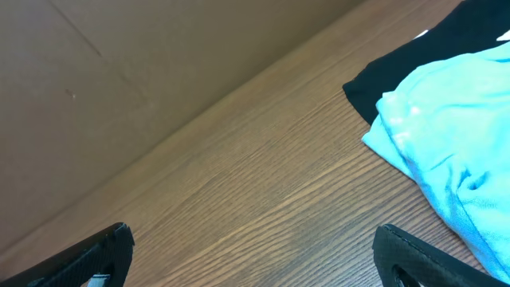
Check whether the black fabric located at (466, 33) sits less than 0.96 metres away from the jaw tips. Answer yes or no. yes
